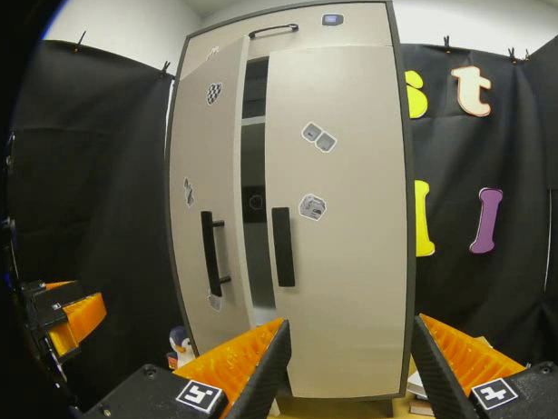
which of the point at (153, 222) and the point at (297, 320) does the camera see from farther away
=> The point at (153, 222).
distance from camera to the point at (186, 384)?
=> Around 72 mm.
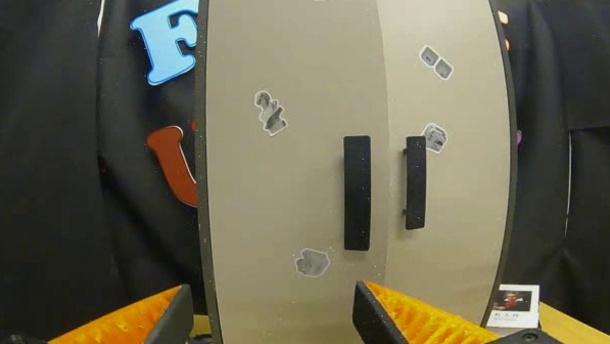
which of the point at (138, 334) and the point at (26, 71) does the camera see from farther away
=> The point at (26, 71).
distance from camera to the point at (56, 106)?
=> Around 734 mm.
